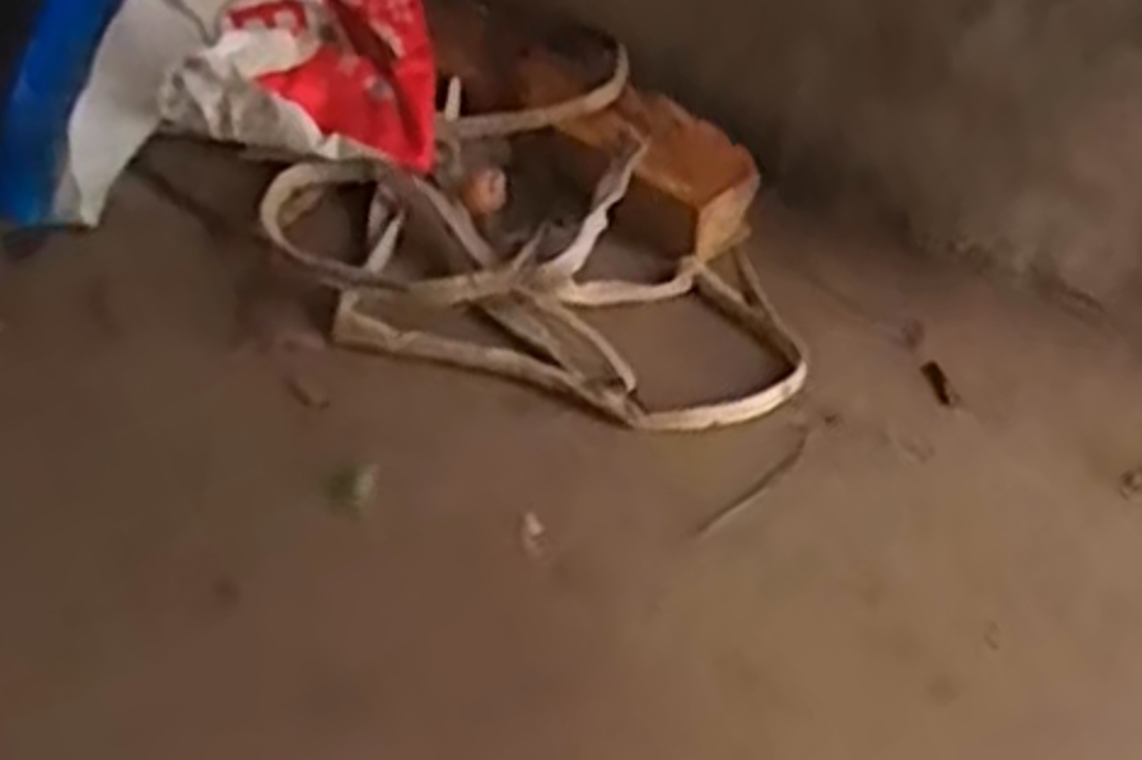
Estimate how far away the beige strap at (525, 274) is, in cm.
108.8
